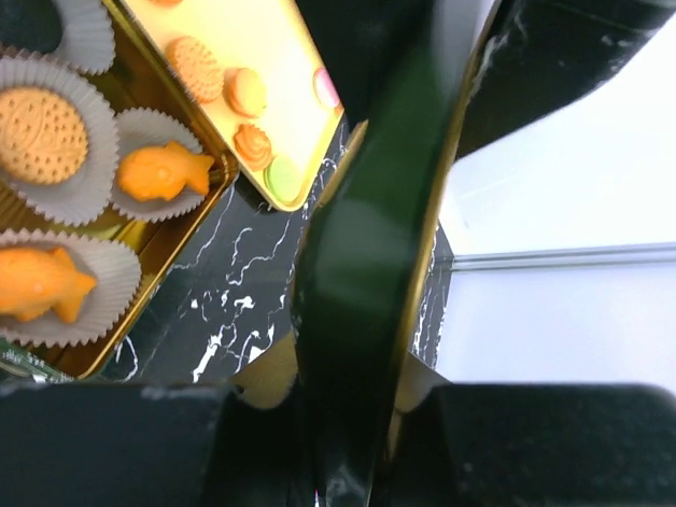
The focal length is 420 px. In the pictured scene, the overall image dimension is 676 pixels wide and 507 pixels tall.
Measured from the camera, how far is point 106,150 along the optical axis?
0.234m

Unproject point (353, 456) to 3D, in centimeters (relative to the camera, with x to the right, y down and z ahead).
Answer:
(0.3, 3.3, 6.7)

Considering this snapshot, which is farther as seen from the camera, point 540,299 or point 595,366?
point 540,299

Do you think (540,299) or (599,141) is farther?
(540,299)

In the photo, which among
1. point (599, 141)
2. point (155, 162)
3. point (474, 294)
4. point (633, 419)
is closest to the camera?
point (633, 419)

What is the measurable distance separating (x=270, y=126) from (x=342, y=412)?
1.226 feet

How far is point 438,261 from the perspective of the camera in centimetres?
80.3

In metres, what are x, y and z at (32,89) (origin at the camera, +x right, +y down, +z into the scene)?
(-0.152, -0.082, 0.210)

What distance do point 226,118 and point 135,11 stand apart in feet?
0.313

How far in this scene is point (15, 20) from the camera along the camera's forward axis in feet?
0.699

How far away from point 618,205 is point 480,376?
376 mm

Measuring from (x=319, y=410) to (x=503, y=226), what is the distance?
2.722 ft

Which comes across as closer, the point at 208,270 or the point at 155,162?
the point at 155,162

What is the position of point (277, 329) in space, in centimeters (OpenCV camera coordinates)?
(-5.7, 7.1, 39.4)

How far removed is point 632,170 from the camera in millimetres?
643

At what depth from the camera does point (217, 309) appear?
1.104ft

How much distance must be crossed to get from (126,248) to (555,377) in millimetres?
696

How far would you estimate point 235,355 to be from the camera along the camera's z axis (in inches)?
13.69

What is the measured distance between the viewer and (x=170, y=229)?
278 mm

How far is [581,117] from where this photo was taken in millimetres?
603

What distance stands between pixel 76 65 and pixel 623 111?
65.0 cm

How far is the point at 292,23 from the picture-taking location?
44.0 centimetres

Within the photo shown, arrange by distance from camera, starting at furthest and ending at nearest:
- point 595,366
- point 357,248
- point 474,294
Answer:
point 474,294 > point 595,366 > point 357,248
